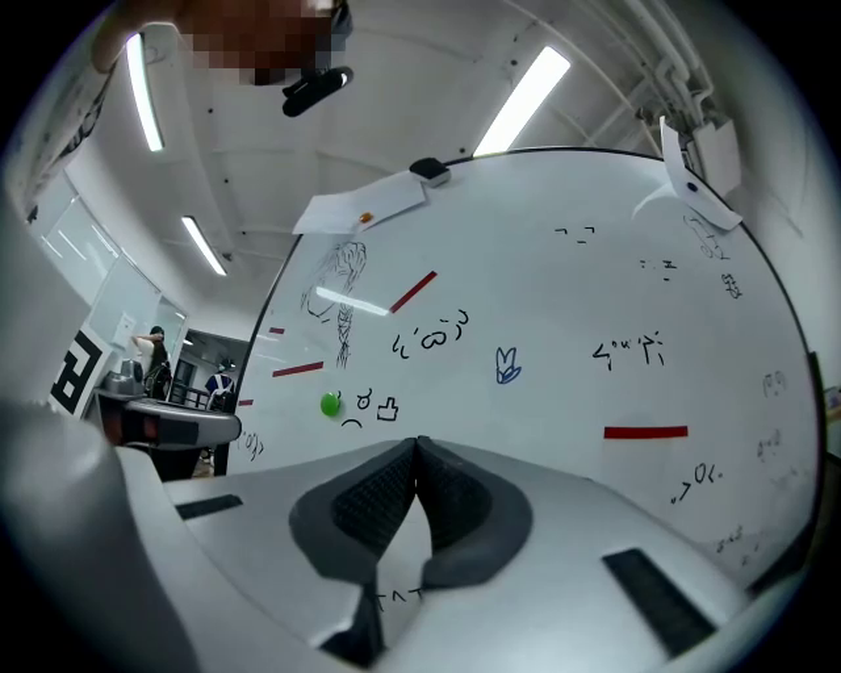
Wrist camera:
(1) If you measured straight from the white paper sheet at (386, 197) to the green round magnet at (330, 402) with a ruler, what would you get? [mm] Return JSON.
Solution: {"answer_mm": 442}
